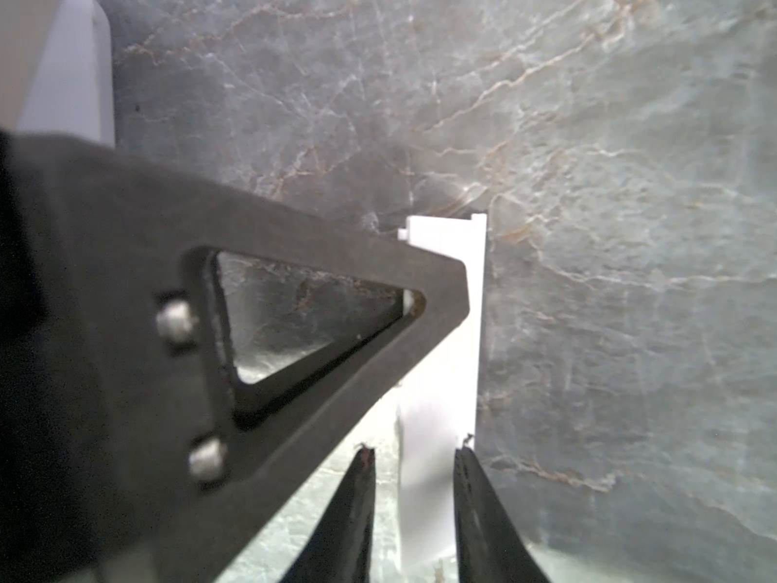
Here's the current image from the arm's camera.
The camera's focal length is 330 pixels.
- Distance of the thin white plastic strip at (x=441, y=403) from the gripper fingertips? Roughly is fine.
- Roughly 2 centimeters.
